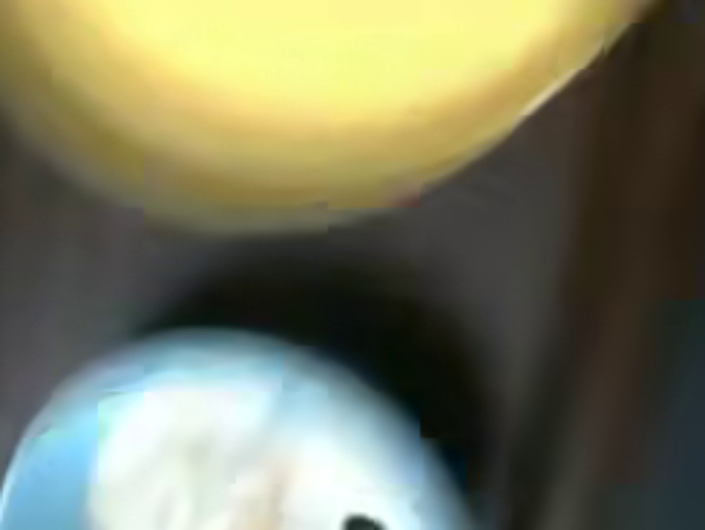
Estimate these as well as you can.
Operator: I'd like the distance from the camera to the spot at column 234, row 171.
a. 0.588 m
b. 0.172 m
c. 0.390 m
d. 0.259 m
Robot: d. 0.259 m
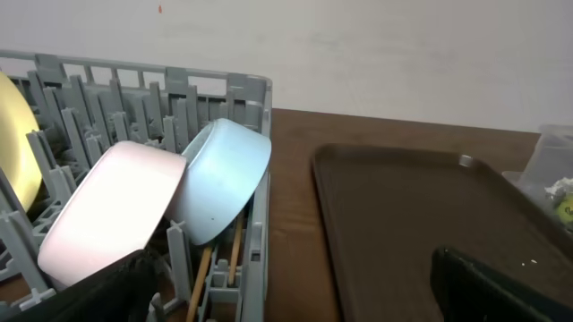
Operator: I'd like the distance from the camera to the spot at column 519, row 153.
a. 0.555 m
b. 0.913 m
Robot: a. 0.555 m
